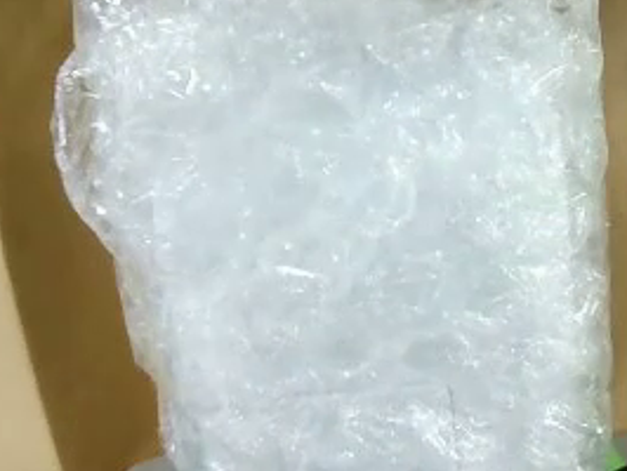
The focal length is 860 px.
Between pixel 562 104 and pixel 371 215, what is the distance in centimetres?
2.3

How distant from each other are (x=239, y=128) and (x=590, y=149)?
0.04m

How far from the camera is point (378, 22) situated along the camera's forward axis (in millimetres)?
84

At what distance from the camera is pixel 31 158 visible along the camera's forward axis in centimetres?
20.1

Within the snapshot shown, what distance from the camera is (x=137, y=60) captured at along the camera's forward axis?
0.09 meters

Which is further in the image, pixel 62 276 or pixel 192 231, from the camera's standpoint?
pixel 62 276

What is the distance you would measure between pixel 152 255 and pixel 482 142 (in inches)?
1.47

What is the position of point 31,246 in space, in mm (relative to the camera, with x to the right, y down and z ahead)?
(-69, 3, 202)

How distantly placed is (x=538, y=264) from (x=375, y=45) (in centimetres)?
3.0

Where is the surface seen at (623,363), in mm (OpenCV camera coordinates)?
(104, 45, 275)

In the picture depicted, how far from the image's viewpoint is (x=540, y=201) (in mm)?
89

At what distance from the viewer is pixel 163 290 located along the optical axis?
94mm

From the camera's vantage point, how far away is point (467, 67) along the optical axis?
0.09 metres

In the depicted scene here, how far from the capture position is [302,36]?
0.08 m

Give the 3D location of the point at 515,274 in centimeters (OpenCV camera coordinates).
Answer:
(2.2, 0.4, 9.1)

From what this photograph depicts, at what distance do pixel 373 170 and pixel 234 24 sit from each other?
0.02m

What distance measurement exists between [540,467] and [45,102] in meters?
0.16

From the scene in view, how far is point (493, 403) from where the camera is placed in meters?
0.10

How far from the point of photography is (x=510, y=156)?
0.287ft

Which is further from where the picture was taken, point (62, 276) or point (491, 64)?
point (62, 276)
